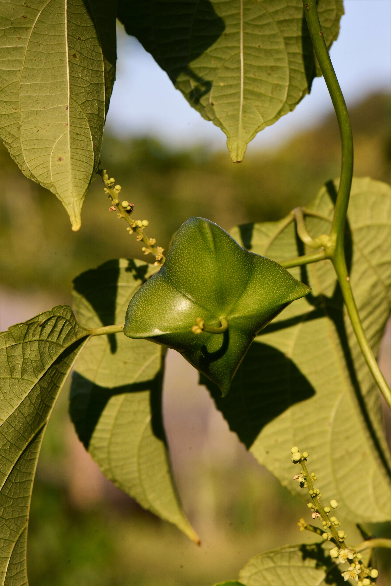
Does a 7 cm opening suffice to grasp the green star-shaped fruit seen at (209, 300) across its width? Write 1 for yes and 0 for no.
1
How far does the curled tendril-like stem seen at (209, 328) lie from the point of view of this shot? [centimeters]
About 15.8 cm.
Which is closer to where the photo was taken from, the green star-shaped fruit seen at (209, 300) or the leaf petiole seen at (106, 330)?
The green star-shaped fruit.
